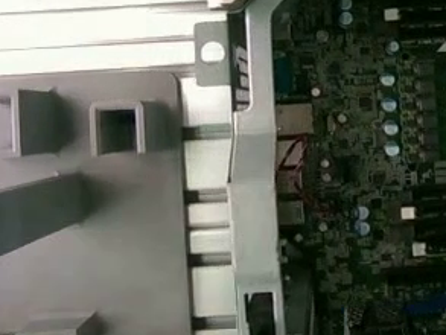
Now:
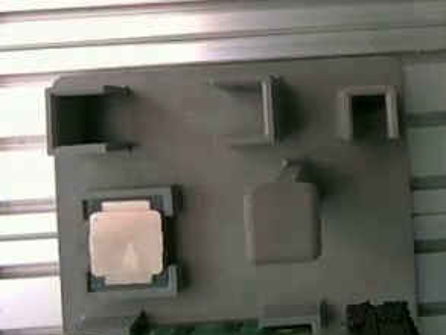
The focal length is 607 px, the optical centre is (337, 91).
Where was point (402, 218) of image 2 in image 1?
[174, 232]
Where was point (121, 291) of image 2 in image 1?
out of view
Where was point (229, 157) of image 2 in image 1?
[1, 170]
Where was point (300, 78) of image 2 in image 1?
[74, 91]
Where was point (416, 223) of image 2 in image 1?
[191, 236]
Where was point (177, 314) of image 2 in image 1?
out of view
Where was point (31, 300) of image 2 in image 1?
out of view
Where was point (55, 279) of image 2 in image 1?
out of view
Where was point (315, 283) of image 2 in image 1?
[87, 297]
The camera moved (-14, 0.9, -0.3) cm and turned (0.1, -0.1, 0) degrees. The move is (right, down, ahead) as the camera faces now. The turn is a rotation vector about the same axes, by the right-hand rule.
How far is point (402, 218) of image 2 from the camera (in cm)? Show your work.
Same point in image 1: (174, 232)
Lens distortion: small
Corrected for the turn = (174, 232) rotated by (-0.1, 0.1, 0) degrees = (175, 233)
Disparity in x = 175 − 402 = -227 px
Pixels from centre = 175 − 337 = -162 px
Depth = (focal length × move right − pixels from centre × move ahead) ÷ disparity = (607 × (-14) − (-162) × (-0.3)) ÷ (-227) = (-8498 − 48.6) ÷ (-227) = -8546.6 ÷ (-227) = 37.7 cm
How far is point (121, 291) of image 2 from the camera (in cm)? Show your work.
Same point in image 1: out of view, so can't triangulate
Estimated depth ≈ 35.7 cm
